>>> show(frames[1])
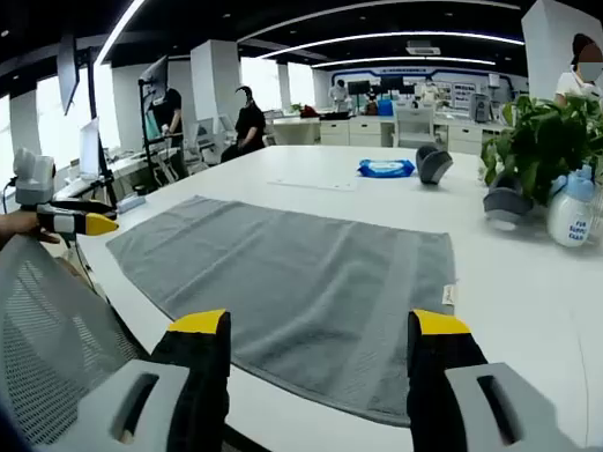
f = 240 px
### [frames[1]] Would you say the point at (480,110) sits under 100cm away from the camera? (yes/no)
No

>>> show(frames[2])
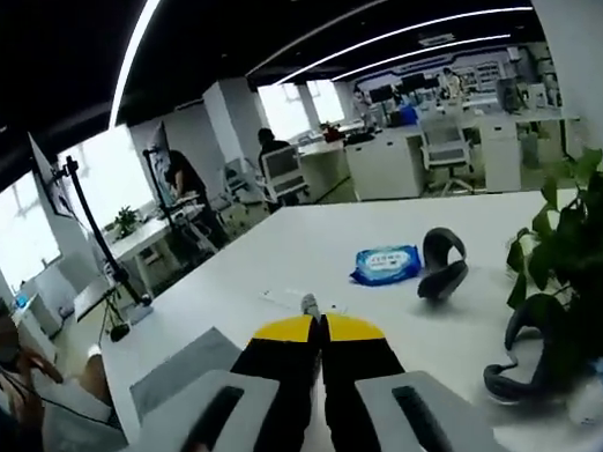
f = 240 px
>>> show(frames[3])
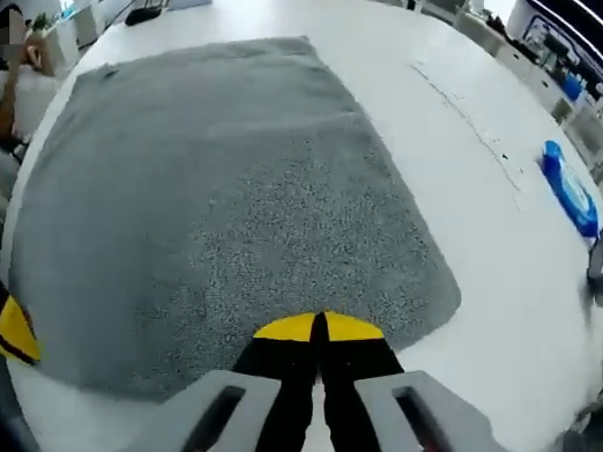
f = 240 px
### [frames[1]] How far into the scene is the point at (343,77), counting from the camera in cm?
590.9cm

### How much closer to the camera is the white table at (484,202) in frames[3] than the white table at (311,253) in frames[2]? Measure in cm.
63.4cm

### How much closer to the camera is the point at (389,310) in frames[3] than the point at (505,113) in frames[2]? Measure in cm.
162.5cm

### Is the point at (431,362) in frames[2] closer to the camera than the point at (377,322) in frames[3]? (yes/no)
No

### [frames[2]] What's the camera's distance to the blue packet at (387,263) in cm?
57.9cm

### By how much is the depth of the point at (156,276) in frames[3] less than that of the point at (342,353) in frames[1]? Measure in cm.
10.7cm

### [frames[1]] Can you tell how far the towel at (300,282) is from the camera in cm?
33.5cm

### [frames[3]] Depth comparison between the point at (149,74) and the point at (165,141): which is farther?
The point at (149,74)

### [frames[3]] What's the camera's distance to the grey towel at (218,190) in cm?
15.0cm

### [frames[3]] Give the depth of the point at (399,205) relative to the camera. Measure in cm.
15.8cm

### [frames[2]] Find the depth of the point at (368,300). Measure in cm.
52.8cm

